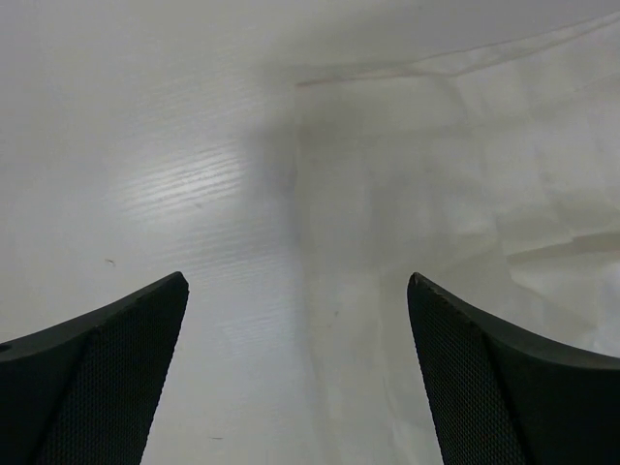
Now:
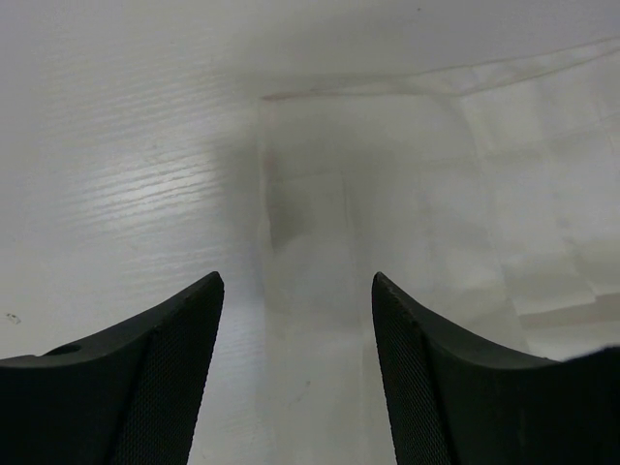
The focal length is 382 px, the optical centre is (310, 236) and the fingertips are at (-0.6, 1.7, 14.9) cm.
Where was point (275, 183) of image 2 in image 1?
[308, 154]
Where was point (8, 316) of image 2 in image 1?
[106, 261]
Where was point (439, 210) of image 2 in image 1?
[439, 171]
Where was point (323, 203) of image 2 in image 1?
[346, 169]
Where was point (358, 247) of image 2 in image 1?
[374, 203]
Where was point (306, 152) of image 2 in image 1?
[332, 127]
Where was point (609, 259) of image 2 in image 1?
[586, 206]
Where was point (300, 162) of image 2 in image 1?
[328, 135]
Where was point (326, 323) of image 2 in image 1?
[350, 265]
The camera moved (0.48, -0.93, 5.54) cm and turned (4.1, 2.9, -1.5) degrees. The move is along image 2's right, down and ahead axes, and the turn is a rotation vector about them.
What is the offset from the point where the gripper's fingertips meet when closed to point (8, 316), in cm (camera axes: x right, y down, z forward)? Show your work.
In image 1: (106, 261)
Lens distortion: small
Without the rotation = (106, 261) rotated by (-4.1, -2.9, 1.5) degrees = (78, 284)
Disparity in x = 78 - 8 = 70 px
Pixels from centre = 78 - 310 = -232 px
Depth = (focal length * move right - pixels from centre * move ahead) / disparity = (382 * 0.48 - (-232) * 5.54) / 70 = (183.36 - (-1285.28)) / 70 = 1468.64 / 70 = 21.0 cm
Right of the camera: about -16.8 cm
Down from the camera: about 4.5 cm
Offset = (right, down, depth) - fingertips = (-16.8, 4.5, 21.0) - (-0.6, 1.7, 14.9) = (-16.2, 2.8, 6.1) cm
Is that point where the fingertips would close? no
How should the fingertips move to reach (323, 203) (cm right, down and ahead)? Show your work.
In image 1: (346, 169)
Lens distortion: small
Without the rotation = (346, 169) rotated by (-4.1, -2.9, 1.5) degrees = (328, 198)
Disparity in x = 328 - 323 = 5 px, too small to triangulate
Depth: about 20.4 cm
Right of the camera = (x - centre x) * depth / focal length = (323 - 310) * 20.4 / 382 = 0.7 cm
Down from the camera = (y - centre y) * depth / focal length = (203 - 236) * 20.4 / 382 = -1.8 cm
Offset = (right, down, depth) - fingertips = (0.7, -1.8, 20.4) - (-0.6, 1.7, 14.9) = (1.3, -3.5, 5.5) cm
Is that point where the fingertips would close? no
